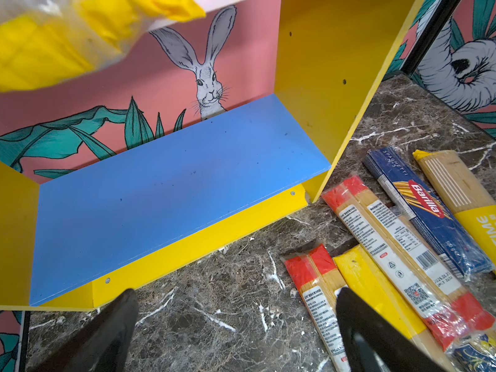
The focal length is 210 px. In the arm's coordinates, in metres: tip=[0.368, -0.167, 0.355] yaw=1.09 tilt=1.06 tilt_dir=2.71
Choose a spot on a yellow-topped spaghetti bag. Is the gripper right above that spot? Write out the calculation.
Yellow-topped spaghetti bag: at (16, 44)
Spot straight below the gripper: (252, 321)
Error right in the image ≈ -0.058 m
Error up in the image ≈ 0.058 m
Image right, in the arm's axes = (cos(yaw), sin(yaw)) = (cos(1.09), sin(1.09)) = (0.462, 0.887)
Image up, in the arm's axes = (-sin(yaw), cos(yaw)) = (-0.887, 0.462)
Move = error right × image right + error up × image up = -0.058 × (0.462, 0.887) + 0.058 × (-0.887, 0.462) = (-0.078, -0.025) m
Target = tip + move = (0.368, -0.167) + (-0.078, -0.025) = (0.290, -0.192) m
Length of the move = √((-0.078)² + (-0.025)²) = 0.082 m
Lined up (within 0.02 m)? 0.082 ≥ 0.02, so no
